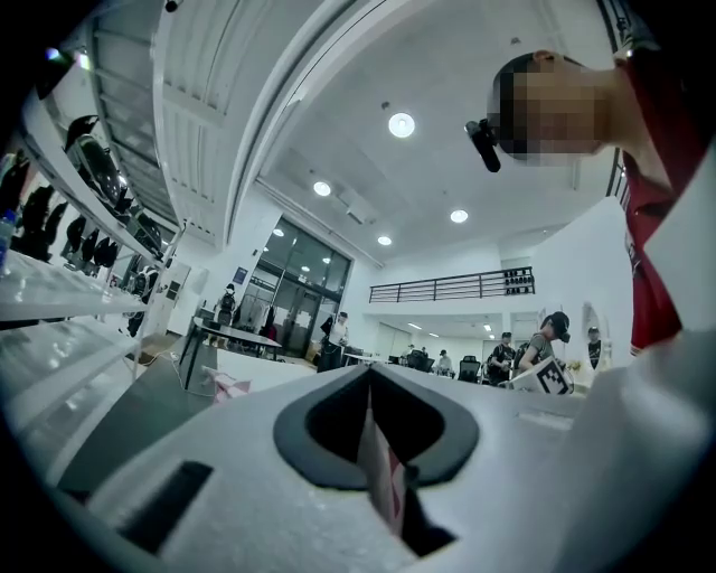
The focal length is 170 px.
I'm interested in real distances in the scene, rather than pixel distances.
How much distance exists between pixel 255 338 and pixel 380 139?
208.76 inches

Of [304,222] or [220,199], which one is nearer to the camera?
[220,199]

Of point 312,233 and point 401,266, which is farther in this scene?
point 401,266

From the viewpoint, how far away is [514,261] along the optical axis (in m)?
4.97

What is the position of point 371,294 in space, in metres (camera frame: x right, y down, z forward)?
(0.445, 0.540, 7.713)

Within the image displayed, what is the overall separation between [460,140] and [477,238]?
3.58 meters

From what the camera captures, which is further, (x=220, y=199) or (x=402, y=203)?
(x=402, y=203)

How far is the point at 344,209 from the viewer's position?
5697mm

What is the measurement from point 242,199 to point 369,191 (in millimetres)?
4088

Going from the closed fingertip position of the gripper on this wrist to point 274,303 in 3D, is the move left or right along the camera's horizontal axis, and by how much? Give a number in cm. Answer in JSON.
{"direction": "left", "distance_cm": 283.7}

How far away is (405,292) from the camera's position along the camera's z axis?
651.3 centimetres

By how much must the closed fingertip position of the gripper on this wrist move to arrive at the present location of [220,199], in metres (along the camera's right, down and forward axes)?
(-2.096, -1.288, 1.811)

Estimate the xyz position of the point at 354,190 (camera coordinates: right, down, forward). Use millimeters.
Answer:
(-259, -2915, 4946)

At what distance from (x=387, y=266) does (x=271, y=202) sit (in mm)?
5556

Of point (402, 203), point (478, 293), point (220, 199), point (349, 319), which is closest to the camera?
point (220, 199)

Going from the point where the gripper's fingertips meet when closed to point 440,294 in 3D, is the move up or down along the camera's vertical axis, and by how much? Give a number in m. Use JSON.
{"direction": "down", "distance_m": 0.348}

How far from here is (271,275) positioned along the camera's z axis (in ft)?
16.82

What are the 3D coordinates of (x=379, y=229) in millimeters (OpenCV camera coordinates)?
(722, -2195, 6774)

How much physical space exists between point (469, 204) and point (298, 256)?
20.190 ft

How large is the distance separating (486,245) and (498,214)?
1.16 m

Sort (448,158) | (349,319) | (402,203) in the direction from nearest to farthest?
(448,158) → (402,203) → (349,319)

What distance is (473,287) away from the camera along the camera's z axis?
474.3 centimetres

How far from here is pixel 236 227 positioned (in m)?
4.20

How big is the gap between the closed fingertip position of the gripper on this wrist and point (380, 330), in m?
7.94

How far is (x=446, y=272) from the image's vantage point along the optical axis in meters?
5.69

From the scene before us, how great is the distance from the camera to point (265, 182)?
447.9cm

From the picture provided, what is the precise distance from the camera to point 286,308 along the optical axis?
211.53 inches
